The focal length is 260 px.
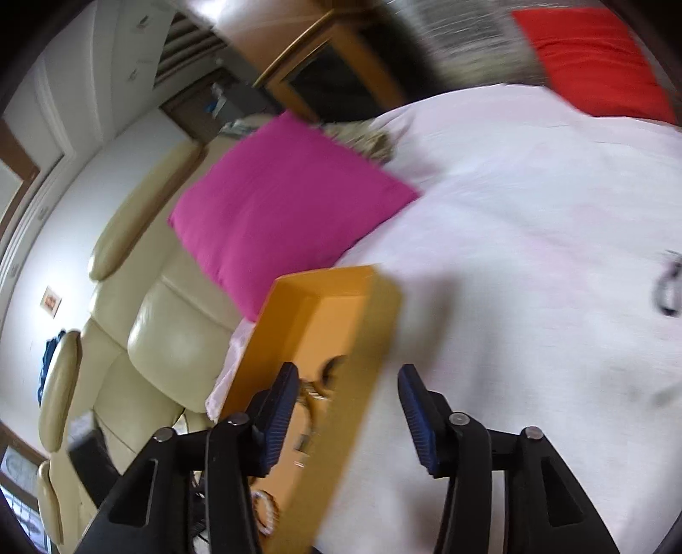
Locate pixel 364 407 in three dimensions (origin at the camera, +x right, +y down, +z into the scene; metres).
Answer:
(0.019, 0.108, 0.247)

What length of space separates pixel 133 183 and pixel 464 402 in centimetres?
447.3

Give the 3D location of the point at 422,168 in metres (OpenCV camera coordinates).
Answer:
(0.159, -0.270, 0.475)

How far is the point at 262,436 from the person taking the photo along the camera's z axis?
0.073 metres

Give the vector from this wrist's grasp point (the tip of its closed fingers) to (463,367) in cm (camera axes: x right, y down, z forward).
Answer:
(10.6, 2.4, 8.5)

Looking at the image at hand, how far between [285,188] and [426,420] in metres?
0.422

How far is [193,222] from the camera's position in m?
0.433

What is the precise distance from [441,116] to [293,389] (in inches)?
22.49

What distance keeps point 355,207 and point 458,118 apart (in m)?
0.295

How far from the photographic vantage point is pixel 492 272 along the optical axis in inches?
9.72

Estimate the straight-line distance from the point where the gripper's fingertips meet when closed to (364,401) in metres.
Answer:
0.135

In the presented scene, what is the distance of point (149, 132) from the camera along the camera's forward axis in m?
2.612

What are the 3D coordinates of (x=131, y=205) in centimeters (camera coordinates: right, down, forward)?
(-58.6, -26.0, 50.5)

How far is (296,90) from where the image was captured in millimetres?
722

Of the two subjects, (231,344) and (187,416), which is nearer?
(231,344)

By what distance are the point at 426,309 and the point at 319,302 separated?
0.579ft

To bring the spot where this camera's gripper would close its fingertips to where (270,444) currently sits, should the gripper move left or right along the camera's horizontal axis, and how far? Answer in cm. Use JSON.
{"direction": "left", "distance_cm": 2.6}

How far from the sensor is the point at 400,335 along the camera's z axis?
0.916ft

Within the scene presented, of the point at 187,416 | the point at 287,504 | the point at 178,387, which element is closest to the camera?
the point at 287,504

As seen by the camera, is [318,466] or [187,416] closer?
[318,466]

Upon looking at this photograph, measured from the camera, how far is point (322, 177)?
415mm

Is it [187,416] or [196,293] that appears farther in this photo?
[187,416]

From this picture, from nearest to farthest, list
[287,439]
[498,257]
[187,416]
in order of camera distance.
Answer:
1. [498,257]
2. [287,439]
3. [187,416]

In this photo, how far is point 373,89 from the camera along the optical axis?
625mm

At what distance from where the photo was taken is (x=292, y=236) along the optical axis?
0.406 m

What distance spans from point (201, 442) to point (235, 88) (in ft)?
15.805

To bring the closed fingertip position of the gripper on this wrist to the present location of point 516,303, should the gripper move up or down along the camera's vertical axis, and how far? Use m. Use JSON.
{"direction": "up", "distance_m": 0.033}
